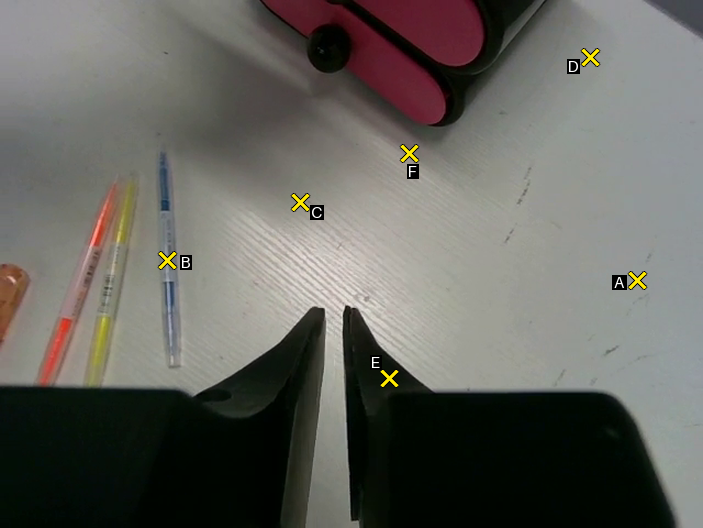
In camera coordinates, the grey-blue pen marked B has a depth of 28.0 centimeters.
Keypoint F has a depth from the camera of 31.9 centimeters.
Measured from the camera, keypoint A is 31.5 centimeters away.
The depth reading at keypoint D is 35.6 centimeters.
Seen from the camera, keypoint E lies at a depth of 8.7 centimeters.
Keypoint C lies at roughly 30.3 centimeters from the camera.
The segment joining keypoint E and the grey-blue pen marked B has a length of 23.3 centimeters.
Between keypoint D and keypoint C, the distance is 27.4 centimeters.
